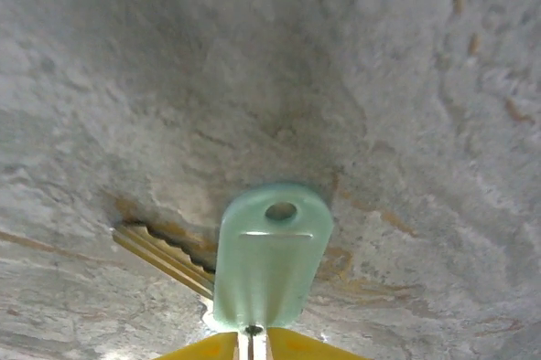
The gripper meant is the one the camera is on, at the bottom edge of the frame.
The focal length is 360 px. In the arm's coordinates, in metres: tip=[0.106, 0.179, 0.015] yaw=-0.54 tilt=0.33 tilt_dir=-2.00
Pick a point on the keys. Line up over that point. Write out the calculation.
Keys: at (273, 253)
Going straight down, the gripper lands at: (252, 329)
Offset right in the image ≈ 0.004 m
Offset up in the image ≈ 0.032 m
Image right, in the arm's axes = (cos(yaw), sin(yaw)) = (cos(-0.54), sin(-0.54)) = (0.858, -0.514)
Image up, in the arm's axes = (-sin(yaw), cos(yaw)) = (0.514, 0.858)
Move = offset right * image right + offset up * image up = 0.004 * (0.858, -0.514) + 0.032 * (0.514, 0.858) = (0.020, 0.025) m
Goal = tip + move = (0.106, 0.179) + (0.020, 0.025) = (0.126, 0.204) m
Distance to move = sqrt(0.020^2 + 0.025^2) = 0.032 m
Already lined up (within 0.02 m)? 0.032 >= 0.02, so no
